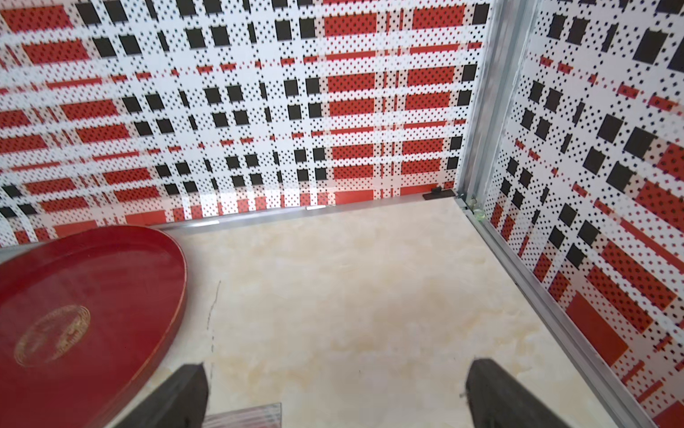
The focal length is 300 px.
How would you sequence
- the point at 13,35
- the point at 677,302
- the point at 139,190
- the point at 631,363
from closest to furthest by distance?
the point at 677,302 < the point at 631,363 < the point at 13,35 < the point at 139,190

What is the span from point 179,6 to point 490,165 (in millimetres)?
489

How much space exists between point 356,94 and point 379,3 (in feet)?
0.359

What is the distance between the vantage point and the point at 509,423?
0.264 ft

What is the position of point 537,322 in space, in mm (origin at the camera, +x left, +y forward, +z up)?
(-209, 328, -108)

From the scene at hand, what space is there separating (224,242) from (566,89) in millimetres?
476

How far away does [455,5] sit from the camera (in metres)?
0.398

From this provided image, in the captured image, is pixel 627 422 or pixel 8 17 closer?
pixel 627 422

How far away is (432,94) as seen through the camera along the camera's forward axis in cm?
46.3

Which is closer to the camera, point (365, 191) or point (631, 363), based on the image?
point (631, 363)

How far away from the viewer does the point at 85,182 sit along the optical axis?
462 millimetres

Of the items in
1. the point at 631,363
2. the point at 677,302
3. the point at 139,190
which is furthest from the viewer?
the point at 139,190

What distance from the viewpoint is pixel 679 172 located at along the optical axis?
0.258m

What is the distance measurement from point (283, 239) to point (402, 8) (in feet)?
1.092

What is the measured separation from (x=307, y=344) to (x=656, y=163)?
1.189 feet

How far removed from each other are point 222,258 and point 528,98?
1.530 feet

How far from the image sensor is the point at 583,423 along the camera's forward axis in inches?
10.11

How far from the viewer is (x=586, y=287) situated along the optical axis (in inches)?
14.00

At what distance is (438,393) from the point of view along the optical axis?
27.9 centimetres

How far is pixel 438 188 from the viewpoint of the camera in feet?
1.783

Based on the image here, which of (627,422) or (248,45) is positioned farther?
(248,45)

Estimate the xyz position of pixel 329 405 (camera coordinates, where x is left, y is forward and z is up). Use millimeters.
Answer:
(12, 274, -163)

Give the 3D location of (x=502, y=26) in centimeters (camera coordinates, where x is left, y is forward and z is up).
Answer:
(-21.3, 40.4, 23.2)
